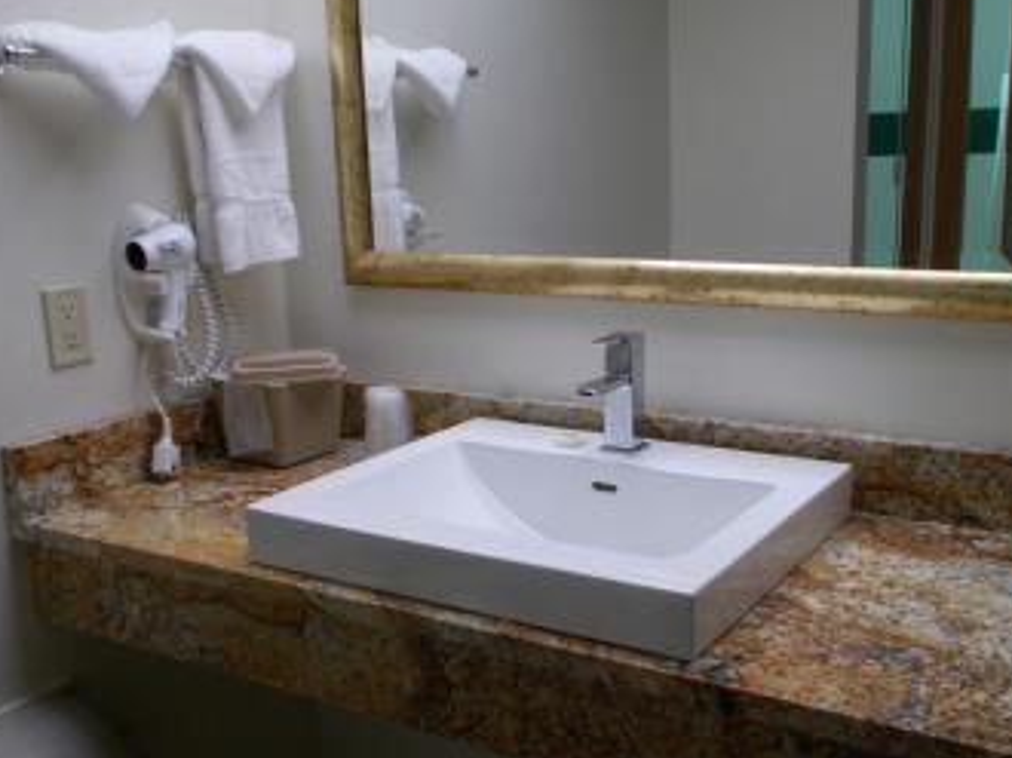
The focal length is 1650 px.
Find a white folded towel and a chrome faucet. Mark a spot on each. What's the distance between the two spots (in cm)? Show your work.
White folded towel: at (237, 145), depth ≈ 229.3 cm
Chrome faucet: at (621, 391), depth ≈ 213.6 cm
Offset across the image ≈ 62.4 cm
Depth offset = 229.3 - 213.6 = 15.7 cm
Total distance = √(offset across the image² + depth offset²) = √(62.4² + 15.7²) = 64.3 cm
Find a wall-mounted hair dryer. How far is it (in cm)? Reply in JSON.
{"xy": [154, 274], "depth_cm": 222.0}
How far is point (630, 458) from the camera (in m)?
2.120
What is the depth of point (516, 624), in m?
1.784
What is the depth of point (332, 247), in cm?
244.8
